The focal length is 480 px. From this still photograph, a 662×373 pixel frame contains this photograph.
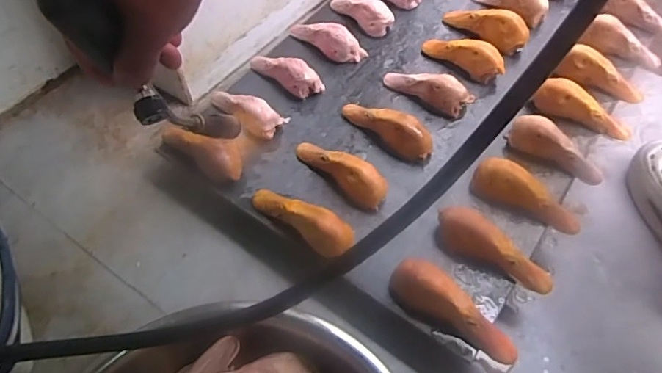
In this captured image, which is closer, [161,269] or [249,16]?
[161,269]

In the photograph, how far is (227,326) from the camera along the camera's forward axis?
0.527 metres

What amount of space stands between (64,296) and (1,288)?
0.161 meters

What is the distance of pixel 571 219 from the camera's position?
0.594 metres

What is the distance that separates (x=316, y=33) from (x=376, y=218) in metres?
0.342

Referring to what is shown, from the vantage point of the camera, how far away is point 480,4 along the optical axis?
0.847 m

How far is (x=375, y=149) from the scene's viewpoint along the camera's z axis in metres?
0.674

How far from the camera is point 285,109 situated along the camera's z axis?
719 millimetres

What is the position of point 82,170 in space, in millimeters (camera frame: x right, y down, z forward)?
(-400, -25, 773)

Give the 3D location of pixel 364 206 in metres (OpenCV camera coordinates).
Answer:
(0.043, 0.026, 0.621)

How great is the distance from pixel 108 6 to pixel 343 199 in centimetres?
40.5

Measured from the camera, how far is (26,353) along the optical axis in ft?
1.054

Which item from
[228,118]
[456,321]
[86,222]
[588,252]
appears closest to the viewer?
[456,321]

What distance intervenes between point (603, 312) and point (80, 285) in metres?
0.685

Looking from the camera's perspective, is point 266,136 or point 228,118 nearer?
point 228,118

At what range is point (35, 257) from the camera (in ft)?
2.250

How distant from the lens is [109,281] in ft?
2.152

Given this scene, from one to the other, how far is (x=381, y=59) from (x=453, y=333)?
45.2 cm

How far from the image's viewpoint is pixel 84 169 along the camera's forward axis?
2.542ft

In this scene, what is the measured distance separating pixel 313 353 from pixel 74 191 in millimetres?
478

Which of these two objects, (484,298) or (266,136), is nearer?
(484,298)

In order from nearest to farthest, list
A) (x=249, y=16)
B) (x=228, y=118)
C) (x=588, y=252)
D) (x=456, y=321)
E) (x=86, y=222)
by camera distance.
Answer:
(x=456, y=321), (x=228, y=118), (x=588, y=252), (x=86, y=222), (x=249, y=16)

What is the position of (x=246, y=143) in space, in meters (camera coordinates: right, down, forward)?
(-0.120, -0.061, 0.682)
